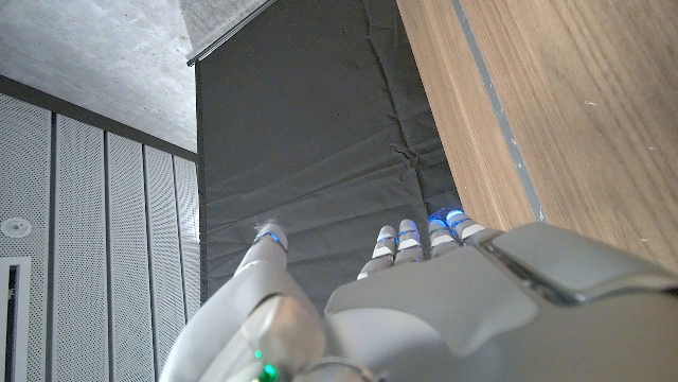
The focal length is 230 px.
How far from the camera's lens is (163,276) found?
1.397 m

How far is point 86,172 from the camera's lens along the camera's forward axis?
1181 millimetres

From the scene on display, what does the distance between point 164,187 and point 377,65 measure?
61.09 inches

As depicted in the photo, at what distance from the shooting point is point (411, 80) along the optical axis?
65.6cm

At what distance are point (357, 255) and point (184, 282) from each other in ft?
4.538

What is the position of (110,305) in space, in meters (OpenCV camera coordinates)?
(-1.104, 0.451, 1.130)

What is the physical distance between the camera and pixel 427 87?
1.679 feet

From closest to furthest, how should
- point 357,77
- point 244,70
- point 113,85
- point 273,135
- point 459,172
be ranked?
point 459,172
point 357,77
point 273,135
point 244,70
point 113,85

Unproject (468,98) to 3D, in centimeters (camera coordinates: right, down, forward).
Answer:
(17.9, -13.4, 32.7)

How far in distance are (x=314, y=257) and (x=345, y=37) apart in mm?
657

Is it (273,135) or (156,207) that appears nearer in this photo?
(273,135)

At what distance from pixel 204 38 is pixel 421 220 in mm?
1147

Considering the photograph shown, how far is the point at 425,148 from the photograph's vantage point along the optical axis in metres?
0.620

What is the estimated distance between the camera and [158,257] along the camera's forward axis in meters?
1.399

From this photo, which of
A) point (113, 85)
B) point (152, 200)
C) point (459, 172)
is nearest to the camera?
point (459, 172)

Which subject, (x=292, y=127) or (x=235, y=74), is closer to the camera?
(x=292, y=127)

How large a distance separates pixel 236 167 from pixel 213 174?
113mm

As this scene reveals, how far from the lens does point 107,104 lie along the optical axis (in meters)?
1.237

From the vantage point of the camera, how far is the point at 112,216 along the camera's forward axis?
1234mm

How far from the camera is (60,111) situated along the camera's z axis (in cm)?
114.5

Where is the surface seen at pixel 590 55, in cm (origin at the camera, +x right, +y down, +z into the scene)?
(15.3, -8.2, 14.4)

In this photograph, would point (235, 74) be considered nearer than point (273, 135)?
No

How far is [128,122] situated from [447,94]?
1.765 m
